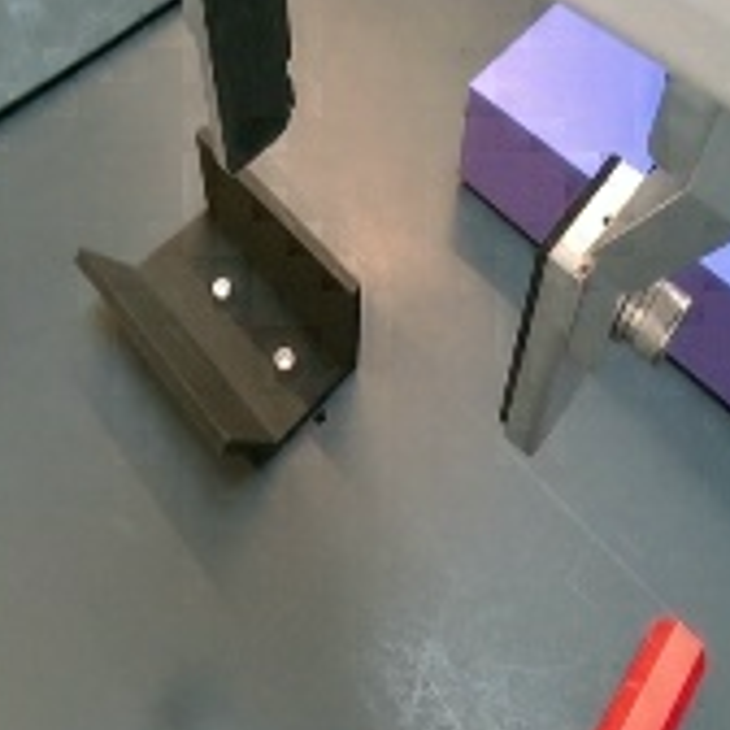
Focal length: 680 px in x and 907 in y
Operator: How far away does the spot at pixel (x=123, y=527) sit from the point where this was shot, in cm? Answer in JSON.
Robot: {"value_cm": 31.3}
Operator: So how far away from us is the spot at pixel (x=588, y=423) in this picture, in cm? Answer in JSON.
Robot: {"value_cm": 34.7}
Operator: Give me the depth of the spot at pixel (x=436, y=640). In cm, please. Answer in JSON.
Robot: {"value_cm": 29.4}
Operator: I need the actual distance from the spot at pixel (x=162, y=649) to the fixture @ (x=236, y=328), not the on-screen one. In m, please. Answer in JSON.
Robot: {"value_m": 0.130}
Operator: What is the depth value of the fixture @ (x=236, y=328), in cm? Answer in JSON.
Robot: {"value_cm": 35.9}
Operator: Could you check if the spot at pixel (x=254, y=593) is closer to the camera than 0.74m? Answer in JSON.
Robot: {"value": true}
